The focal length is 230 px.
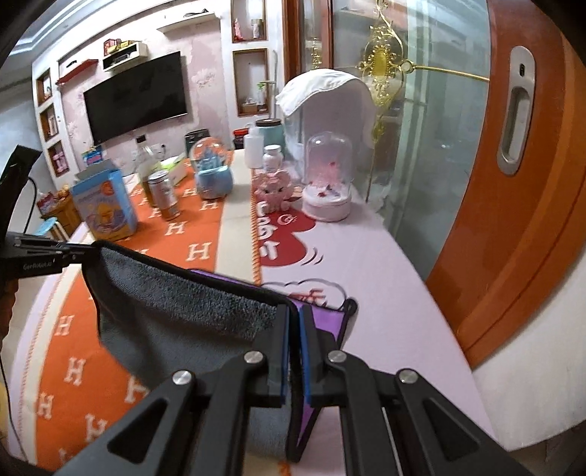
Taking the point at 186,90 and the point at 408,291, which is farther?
the point at 186,90

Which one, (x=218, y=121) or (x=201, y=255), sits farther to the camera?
(x=218, y=121)

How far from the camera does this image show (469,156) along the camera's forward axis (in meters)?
0.35

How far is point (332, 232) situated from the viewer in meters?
0.45

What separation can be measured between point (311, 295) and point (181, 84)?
2.12m

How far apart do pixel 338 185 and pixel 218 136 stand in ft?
6.13

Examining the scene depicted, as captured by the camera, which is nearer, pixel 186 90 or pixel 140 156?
pixel 140 156

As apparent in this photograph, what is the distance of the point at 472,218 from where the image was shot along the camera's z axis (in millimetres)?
245

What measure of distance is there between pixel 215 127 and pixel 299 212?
183.3cm

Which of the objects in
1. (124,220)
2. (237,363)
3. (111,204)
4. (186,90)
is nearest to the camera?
(237,363)

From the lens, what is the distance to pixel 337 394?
0.06 metres

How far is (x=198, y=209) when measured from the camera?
0.53 m

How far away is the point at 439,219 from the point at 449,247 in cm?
19.7

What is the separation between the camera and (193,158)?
0.52 metres

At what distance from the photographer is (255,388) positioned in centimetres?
6.4

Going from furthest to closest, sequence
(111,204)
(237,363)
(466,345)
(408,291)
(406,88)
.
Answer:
(406,88), (111,204), (408,291), (466,345), (237,363)

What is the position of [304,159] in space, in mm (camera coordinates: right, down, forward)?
(27, -187, 527)

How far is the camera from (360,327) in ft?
0.93

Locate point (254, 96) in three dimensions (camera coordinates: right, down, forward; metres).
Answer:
(-0.341, -1.258, 1.755)

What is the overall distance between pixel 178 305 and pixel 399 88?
0.52 metres

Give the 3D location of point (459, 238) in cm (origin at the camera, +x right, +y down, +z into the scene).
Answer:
(24.5, -0.3, 27.6)

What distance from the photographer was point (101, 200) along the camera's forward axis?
379mm

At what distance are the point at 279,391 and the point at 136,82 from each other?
2408 mm
